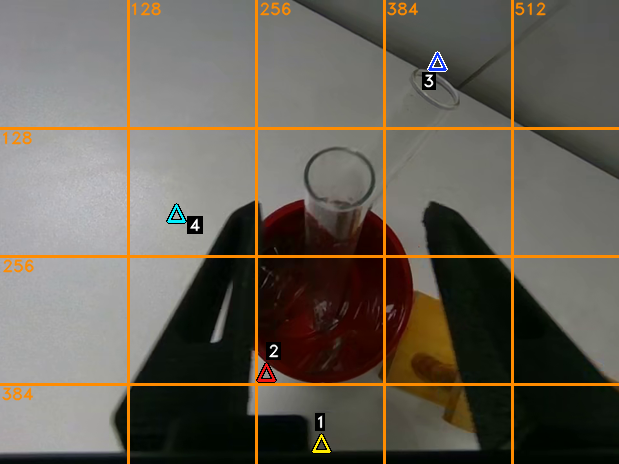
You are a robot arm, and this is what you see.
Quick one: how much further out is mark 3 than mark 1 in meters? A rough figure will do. Around 0.05 meters.
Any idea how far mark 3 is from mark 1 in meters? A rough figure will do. Around 0.29 meters.
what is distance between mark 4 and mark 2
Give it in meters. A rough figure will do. Around 0.12 meters.
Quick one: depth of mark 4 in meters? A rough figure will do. Around 0.27 meters.
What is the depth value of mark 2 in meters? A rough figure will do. Around 0.27 meters.
